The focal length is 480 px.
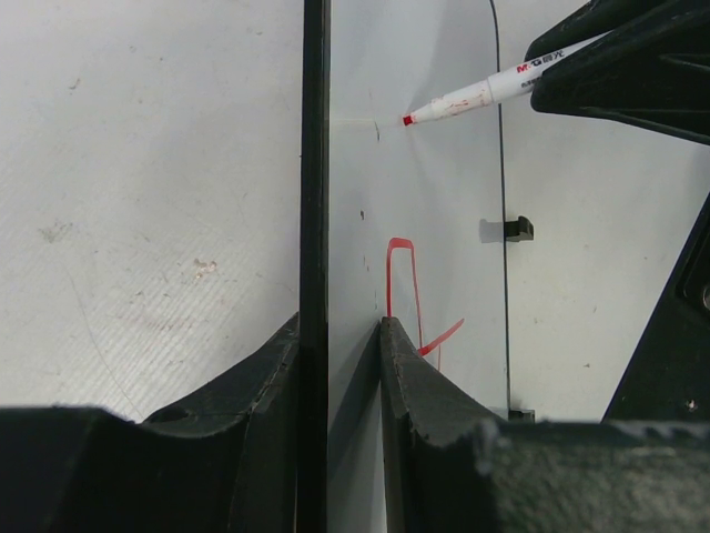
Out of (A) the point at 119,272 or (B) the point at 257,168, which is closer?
(A) the point at 119,272

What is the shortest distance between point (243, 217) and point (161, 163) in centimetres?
6.7

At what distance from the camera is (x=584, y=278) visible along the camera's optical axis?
42.8cm

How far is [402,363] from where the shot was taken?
4.03 inches

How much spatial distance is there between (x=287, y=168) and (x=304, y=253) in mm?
258

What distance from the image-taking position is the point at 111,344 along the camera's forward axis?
31.8 cm

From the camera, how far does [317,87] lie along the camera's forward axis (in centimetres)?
12.2

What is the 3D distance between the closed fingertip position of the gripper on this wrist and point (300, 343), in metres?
0.034

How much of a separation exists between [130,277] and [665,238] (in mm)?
473

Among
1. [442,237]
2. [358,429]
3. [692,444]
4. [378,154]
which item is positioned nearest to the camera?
[692,444]

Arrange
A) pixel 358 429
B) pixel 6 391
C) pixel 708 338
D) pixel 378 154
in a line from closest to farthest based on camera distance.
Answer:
pixel 358 429 → pixel 378 154 → pixel 6 391 → pixel 708 338

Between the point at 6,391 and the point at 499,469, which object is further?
the point at 6,391

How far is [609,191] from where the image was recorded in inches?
17.52

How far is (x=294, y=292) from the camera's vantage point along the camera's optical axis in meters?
0.354

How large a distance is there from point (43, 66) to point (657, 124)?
364 millimetres

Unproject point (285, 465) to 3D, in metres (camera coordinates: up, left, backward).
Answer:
(-0.040, 0.014, -0.096)

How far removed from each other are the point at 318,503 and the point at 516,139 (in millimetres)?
387

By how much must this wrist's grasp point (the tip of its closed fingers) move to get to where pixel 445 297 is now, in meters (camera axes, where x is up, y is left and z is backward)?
(0.005, -0.044, -0.069)

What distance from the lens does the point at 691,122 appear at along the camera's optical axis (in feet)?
0.515

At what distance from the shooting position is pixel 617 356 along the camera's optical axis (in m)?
0.429

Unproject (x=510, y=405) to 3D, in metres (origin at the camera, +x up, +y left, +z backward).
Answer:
(-0.116, -0.129, -0.394)

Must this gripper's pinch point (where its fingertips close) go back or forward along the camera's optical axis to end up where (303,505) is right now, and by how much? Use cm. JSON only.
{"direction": "back", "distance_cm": 4.0}

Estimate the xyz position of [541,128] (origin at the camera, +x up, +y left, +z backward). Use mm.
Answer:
(125, -169, -431)

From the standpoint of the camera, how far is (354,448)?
124 mm

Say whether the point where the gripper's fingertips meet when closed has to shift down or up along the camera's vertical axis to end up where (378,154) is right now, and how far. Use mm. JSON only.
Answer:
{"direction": "up", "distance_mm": 55}

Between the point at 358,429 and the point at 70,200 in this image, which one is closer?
the point at 358,429

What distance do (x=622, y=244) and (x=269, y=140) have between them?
0.334m
